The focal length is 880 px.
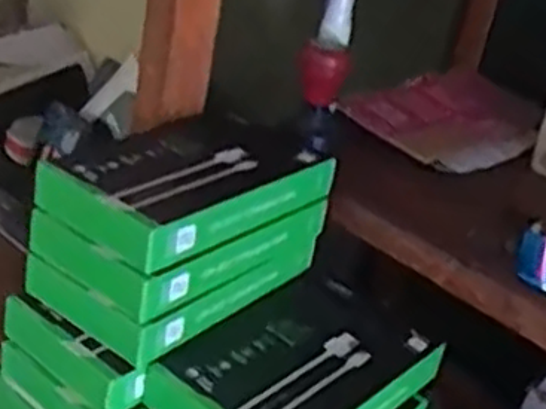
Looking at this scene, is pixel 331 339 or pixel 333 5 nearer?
pixel 331 339

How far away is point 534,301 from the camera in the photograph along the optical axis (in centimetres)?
49.1

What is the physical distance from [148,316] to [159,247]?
36mm

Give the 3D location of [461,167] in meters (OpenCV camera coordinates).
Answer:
(0.127, -0.025, 0.614)

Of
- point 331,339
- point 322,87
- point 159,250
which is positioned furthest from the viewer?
point 322,87

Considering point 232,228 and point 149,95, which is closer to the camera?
point 232,228

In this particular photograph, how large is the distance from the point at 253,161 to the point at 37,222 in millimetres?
129

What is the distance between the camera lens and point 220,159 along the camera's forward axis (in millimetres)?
500

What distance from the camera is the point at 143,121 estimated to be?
1.764ft

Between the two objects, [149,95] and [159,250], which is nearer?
[159,250]

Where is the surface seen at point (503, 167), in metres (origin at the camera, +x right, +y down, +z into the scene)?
(0.158, -0.026, 0.629)

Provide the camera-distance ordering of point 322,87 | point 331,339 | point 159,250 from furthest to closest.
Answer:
point 322,87
point 331,339
point 159,250

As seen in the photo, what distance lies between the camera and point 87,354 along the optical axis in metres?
0.449

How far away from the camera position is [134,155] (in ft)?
1.591

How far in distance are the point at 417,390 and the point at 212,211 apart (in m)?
0.158

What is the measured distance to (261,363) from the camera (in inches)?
18.51

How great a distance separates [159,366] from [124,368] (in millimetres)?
19

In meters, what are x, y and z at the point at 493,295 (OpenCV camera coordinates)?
(0.119, 0.049, 0.496)

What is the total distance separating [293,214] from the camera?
514 millimetres

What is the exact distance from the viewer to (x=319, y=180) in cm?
52.8

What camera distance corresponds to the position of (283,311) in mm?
511

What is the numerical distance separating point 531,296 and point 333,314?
10.8 cm

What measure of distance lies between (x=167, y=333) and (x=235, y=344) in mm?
45
